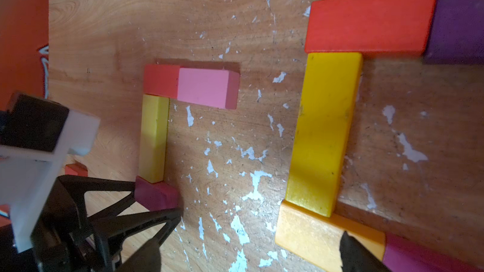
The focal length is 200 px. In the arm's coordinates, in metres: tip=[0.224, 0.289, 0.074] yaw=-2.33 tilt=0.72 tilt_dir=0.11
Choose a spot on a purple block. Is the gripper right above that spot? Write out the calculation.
Purple block: at (473, 23)
Where the gripper would land: (290, 215)
Gap right in the image ≈ 0.082 m
Gap up in the image ≈ 0.095 m
Image right, in the arm's axes = (cos(yaw), sin(yaw)) = (cos(-2.33), sin(-2.33)) = (-0.688, -0.725)
Image up, in the arm's axes = (-sin(yaw), cos(yaw)) = (0.725, -0.688)
Move = gap right × image right + gap up × image up = 0.082 × (-0.688, -0.725) + 0.095 × (0.725, -0.688) = (0.012, -0.125) m
Goal = tip + move = (0.224, 0.289) + (0.012, -0.125) = (0.236, 0.164) m
Distance to move = √(0.012² + (-0.125)²) = 0.126 m
Lined up (within 0.02 m)? 0.126 ≥ 0.02, so no
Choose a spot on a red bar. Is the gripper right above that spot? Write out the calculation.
Red bar: at (368, 20)
Where the gripper would land: (290, 215)
Gap right in the image ≈ 0.043 m
Gap up in the image ≈ 0.107 m
Image right, in the arm's axes = (cos(yaw), sin(yaw)) = (cos(-2.33), sin(-2.33)) = (-0.688, -0.725)
Image up, in the arm's axes = (-sin(yaw), cos(yaw)) = (0.725, -0.688)
Move = gap right × image right + gap up × image up = 0.043 × (-0.688, -0.725) + 0.107 × (0.725, -0.688) = (0.048, -0.105) m
Goal = tip + move = (0.224, 0.289) + (0.048, -0.105) = (0.272, 0.184) m
Distance to move = √(0.048² + (-0.105)²) = 0.115 m
Lined up (within 0.02 m)? 0.115 ≥ 0.02, so no
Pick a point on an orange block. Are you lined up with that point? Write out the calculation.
Orange block: at (308, 238)
Where the gripper would land: (290, 215)
Gap right in the image ≈ 0.012 m
Gap up in the image ≈ -0.012 m
Image right, in the arm's axes = (cos(yaw), sin(yaw)) = (cos(-2.33), sin(-2.33)) = (-0.688, -0.725)
Image up, in the arm's axes = (-sin(yaw), cos(yaw)) = (0.725, -0.688)
Move = gap right × image right + gap up × image up = 0.012 × (-0.688, -0.725) + (-0.012) × (0.725, -0.688) = (-0.017, 0.000) m
Goal = tip + move = (0.224, 0.289) + (-0.017, 0.000) = (0.207, 0.289) m
Distance to move = √((-0.017)² + 0.000²) = 0.017 m
Lined up (within 0.02 m)? 0.017 < 0.02, so yes
